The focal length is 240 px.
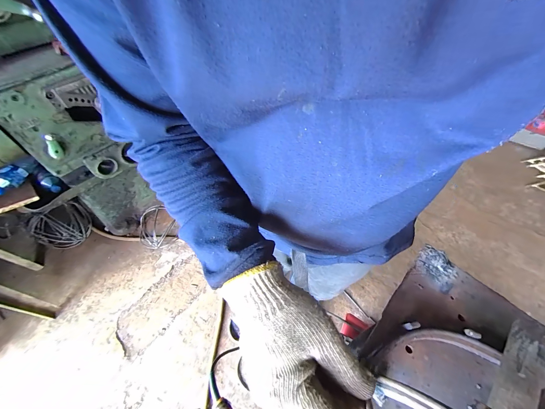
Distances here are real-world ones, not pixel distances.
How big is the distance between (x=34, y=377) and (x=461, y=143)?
1.46 meters

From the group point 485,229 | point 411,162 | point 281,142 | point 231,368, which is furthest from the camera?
point 485,229

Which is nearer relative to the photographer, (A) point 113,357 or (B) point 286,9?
(B) point 286,9

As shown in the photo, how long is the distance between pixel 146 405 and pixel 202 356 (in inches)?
9.24

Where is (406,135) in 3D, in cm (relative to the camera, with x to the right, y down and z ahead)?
(10.7, -5.5, 18.7)

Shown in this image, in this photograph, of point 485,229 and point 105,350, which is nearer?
point 105,350

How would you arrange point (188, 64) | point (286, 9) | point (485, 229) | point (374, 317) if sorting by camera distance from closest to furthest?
point (286, 9) < point (188, 64) < point (374, 317) < point (485, 229)

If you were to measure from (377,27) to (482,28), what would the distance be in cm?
5.2

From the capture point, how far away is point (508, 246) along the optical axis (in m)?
1.26

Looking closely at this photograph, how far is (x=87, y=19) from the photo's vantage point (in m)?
0.17

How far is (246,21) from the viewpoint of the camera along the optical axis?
14.1 cm

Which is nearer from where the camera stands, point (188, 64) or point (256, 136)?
point (188, 64)

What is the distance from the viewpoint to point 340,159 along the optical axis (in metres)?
0.20

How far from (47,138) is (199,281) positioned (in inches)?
30.15

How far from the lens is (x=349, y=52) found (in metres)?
0.14

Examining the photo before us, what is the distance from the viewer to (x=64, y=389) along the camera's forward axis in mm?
895

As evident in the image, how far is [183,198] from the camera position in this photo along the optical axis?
241mm

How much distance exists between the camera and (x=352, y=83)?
0.500 feet

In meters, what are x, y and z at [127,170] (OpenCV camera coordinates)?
(-0.674, -0.156, 1.094)

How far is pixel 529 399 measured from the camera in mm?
190

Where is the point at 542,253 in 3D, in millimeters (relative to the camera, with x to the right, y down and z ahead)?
(1420, 259, 1242)

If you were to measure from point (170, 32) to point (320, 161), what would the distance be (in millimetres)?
139

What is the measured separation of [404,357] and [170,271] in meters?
1.10
